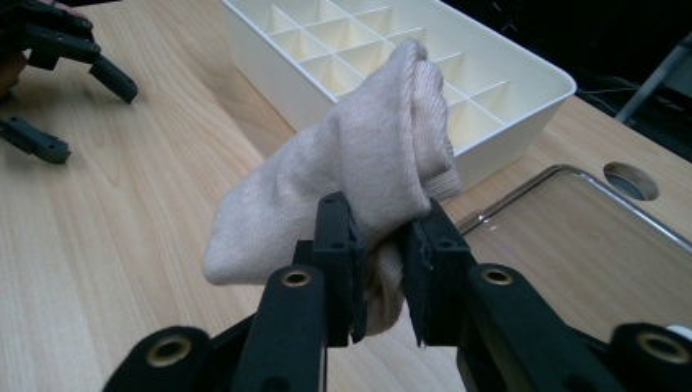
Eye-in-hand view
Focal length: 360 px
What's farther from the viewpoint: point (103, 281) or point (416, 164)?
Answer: Point (103, 281).
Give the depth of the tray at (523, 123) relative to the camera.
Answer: 25.6 cm.
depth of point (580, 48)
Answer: 163.8 cm.
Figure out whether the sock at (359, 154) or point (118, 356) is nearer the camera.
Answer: The sock at (359, 154).
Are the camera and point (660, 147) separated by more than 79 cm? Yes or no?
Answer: No.
